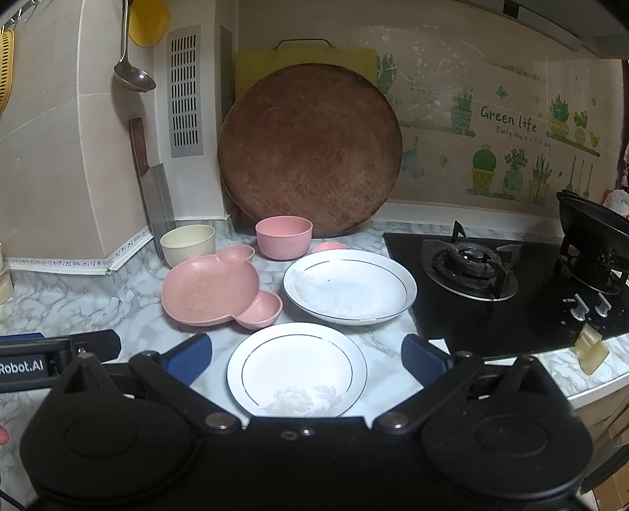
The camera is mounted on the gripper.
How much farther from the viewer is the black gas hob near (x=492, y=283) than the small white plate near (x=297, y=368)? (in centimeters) 12.7
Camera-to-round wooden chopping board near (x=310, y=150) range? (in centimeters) 56.4
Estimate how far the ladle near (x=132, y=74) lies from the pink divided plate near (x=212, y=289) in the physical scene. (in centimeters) 42.8
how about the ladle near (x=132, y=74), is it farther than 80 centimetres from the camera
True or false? false
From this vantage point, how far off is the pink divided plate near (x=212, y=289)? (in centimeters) 48.2
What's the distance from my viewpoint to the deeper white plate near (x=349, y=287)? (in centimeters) 47.8
